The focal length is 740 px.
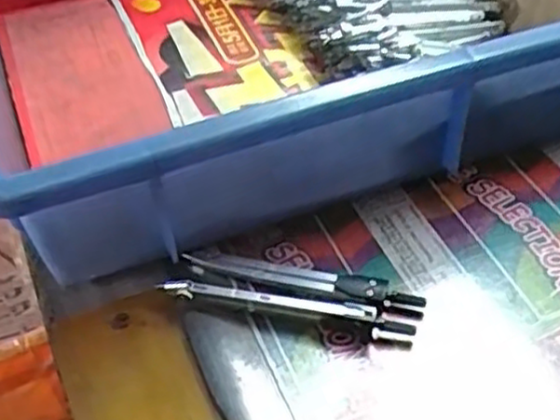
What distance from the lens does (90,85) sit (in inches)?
17.65

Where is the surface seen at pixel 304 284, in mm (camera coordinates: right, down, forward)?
(11, 35, 339)

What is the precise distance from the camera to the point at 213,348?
31.7cm

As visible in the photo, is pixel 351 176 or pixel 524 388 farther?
pixel 351 176

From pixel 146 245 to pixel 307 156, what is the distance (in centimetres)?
8.4

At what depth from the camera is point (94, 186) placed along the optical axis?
294 mm

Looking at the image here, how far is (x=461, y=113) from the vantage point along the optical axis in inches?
14.02

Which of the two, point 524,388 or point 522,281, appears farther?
point 522,281

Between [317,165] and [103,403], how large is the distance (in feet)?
0.47

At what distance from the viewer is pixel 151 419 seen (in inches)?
11.66

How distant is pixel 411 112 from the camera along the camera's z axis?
1.117 ft

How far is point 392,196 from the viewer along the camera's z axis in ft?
1.26

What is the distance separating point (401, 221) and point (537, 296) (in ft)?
0.26

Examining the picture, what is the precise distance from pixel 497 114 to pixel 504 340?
0.12 metres

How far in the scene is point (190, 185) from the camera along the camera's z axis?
31.8 cm

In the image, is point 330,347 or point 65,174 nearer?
point 65,174

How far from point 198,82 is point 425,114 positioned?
16.4 cm

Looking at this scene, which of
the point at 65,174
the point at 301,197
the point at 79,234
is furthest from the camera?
the point at 301,197

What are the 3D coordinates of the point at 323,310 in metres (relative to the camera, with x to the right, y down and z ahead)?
(0.020, 0.045, 0.322)

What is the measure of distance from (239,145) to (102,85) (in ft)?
0.62

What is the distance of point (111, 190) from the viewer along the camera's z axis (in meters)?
0.30

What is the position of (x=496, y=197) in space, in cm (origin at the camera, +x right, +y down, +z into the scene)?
(11.3, -0.6, 38.0)

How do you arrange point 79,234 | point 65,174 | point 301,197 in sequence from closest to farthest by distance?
point 65,174 < point 79,234 < point 301,197
